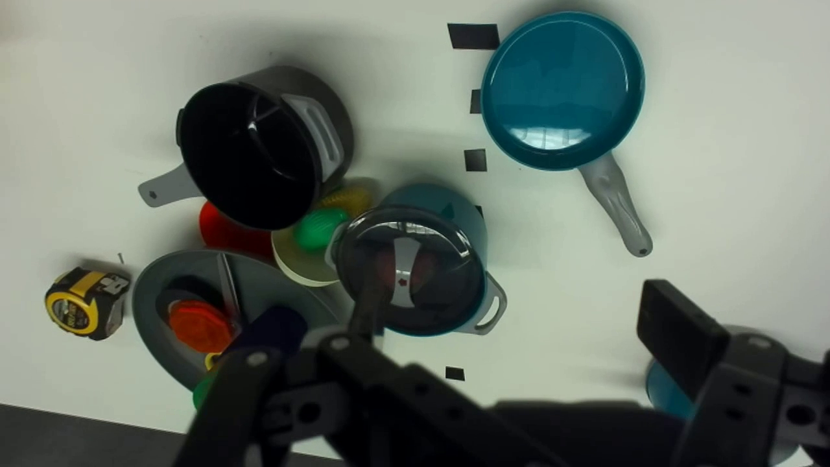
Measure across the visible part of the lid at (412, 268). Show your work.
Actual size ≈ 12.0 cm
Endpoints: (355, 219), (470, 318)
Size in the image = √((470 - 355)² + (318 - 219)²) = 152 px
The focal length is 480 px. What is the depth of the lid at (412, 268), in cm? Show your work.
Depth = focal length · actual size / size in the image = 480 · 12.0 / 152 = 37.9 cm
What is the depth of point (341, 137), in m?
0.353
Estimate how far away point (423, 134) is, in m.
0.403
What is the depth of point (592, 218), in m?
0.414
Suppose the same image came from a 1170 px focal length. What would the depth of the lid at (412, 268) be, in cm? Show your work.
Depth = focal length · actual size / size in the image = 1170 · 12.0 / 152 = 92.4 cm
